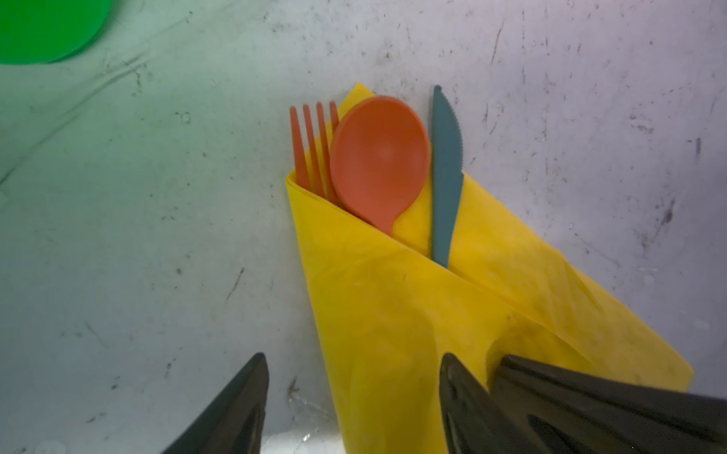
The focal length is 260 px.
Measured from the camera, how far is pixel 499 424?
2.55 inches

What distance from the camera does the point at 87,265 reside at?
97 mm

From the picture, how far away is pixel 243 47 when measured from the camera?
0.352ft

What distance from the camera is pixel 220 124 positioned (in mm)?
105

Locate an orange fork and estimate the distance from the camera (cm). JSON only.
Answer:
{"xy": [300, 160], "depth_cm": 10.6}

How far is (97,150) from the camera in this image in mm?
99

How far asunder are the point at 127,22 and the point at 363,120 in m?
0.105

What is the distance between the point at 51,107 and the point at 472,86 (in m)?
0.176

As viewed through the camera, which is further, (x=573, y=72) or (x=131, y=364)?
(x=573, y=72)

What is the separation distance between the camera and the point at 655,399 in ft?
0.266

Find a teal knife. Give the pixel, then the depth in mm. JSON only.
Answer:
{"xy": [446, 176], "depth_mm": 114}

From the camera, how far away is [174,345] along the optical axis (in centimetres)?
10.1

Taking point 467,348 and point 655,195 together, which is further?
point 655,195

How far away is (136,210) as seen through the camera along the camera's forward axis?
0.100 meters

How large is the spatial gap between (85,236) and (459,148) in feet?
0.516

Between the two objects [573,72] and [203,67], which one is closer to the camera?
[203,67]

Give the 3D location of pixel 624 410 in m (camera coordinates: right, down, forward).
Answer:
(0.079, 0.052, 0.081)

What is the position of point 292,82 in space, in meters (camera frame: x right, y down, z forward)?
(-0.031, -0.059, 0.110)

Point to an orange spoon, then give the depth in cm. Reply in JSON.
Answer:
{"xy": [379, 156], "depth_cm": 10.2}

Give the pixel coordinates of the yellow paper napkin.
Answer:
(392, 314)

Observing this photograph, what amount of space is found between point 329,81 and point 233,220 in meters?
0.069
